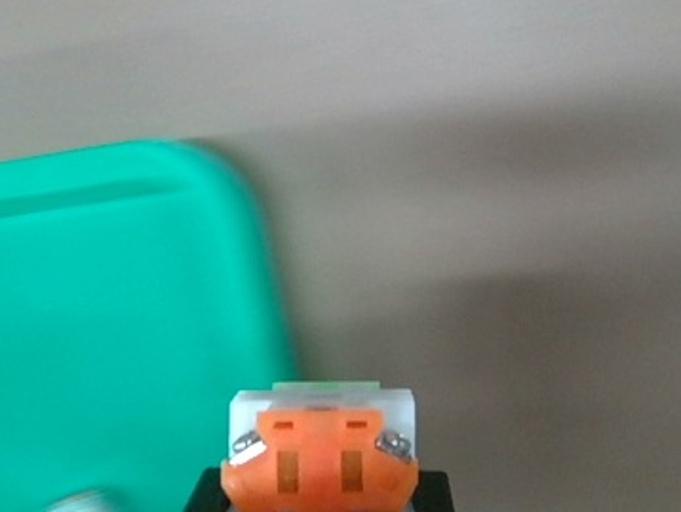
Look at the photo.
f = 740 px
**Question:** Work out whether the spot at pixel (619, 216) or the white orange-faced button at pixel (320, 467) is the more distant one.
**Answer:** The spot at pixel (619, 216)

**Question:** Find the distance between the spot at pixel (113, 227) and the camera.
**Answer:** Approximately 12.3 inches

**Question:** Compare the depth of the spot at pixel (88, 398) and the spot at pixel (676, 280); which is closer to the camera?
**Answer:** The spot at pixel (676, 280)

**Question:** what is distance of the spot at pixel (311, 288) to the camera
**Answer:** Approximately 12.0 inches

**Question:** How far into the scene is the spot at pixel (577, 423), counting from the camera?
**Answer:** Approximately 11.8 inches

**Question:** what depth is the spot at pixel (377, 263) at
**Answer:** Approximately 11.6 inches

